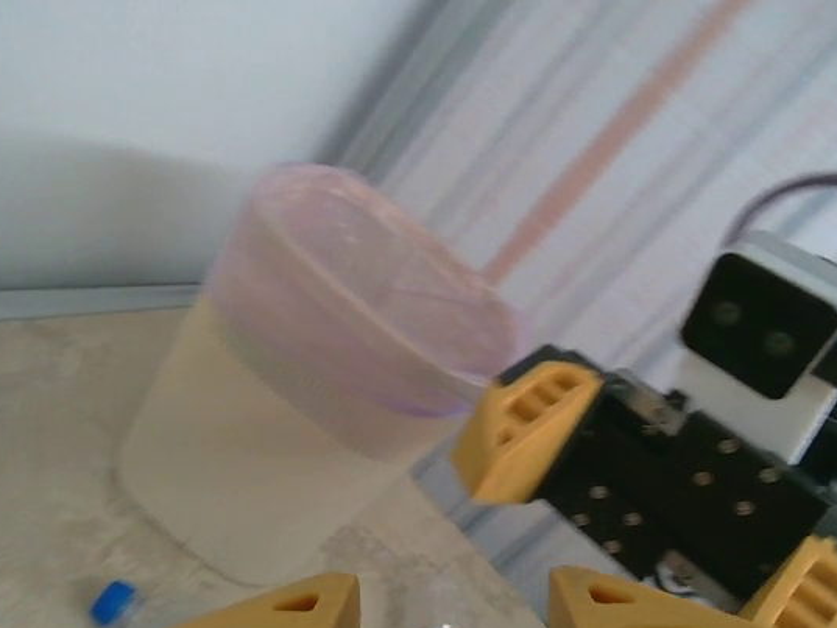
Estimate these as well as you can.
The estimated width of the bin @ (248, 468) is 0.205 m.
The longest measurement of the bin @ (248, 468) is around 0.372 m.
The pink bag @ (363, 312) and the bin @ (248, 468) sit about 0.173 m from each other.
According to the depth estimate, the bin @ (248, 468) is 0.476 m from the camera.
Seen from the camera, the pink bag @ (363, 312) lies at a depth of 0.394 m.
